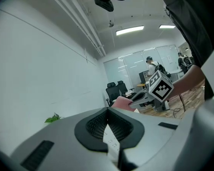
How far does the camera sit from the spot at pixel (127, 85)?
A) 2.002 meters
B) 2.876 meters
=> B
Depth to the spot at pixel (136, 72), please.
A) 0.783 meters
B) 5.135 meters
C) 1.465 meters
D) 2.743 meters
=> D
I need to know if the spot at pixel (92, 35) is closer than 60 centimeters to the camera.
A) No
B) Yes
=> A
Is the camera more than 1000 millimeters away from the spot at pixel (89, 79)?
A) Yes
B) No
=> A
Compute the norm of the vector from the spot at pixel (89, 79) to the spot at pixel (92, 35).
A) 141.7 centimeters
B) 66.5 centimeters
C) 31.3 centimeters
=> A
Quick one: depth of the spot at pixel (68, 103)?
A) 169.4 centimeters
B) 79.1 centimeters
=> B
